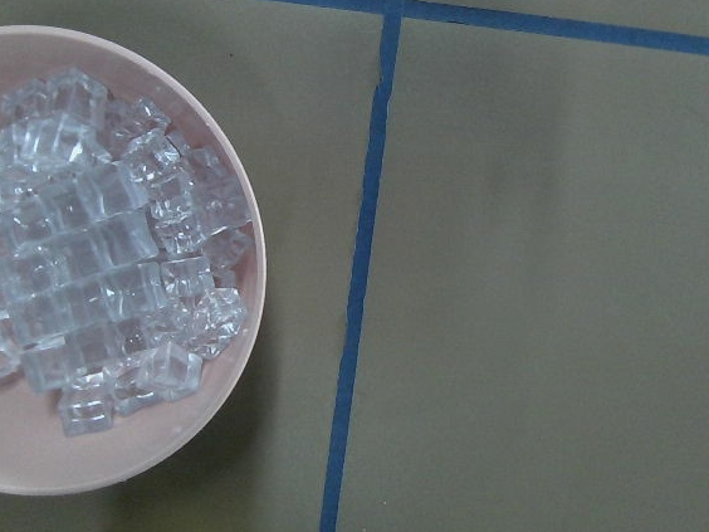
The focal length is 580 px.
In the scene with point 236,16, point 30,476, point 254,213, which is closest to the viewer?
point 254,213

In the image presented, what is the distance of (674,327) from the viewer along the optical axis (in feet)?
1.14

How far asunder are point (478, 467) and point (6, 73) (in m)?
0.33

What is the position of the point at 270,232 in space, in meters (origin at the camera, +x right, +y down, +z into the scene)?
(-0.049, -0.020, 0.343)

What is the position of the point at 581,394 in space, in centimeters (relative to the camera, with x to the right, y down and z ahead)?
(13.7, 7.7, 35.2)

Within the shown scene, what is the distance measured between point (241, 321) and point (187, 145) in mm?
91

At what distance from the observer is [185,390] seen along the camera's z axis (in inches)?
11.86

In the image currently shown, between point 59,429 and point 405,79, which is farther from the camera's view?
point 405,79

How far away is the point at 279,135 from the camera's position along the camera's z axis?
1.109ft

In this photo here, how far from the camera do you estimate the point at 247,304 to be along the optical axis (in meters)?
0.29

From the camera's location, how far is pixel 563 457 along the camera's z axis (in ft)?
1.17

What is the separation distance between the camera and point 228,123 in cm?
33.8

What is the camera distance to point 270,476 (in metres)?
0.36

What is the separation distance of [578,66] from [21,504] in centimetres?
42.6

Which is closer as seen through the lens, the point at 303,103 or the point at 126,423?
the point at 126,423

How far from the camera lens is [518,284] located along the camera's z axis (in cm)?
34.6

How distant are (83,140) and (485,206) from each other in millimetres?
218

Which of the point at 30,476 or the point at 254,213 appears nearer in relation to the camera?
the point at 254,213

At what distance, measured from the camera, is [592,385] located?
0.35 meters

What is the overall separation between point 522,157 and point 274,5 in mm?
168

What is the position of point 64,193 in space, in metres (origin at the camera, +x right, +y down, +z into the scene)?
(-0.140, -0.035, 0.280)

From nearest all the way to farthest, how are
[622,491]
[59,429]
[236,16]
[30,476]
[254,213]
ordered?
1. [254,213]
2. [30,476]
3. [59,429]
4. [236,16]
5. [622,491]

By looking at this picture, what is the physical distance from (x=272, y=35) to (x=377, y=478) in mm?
271
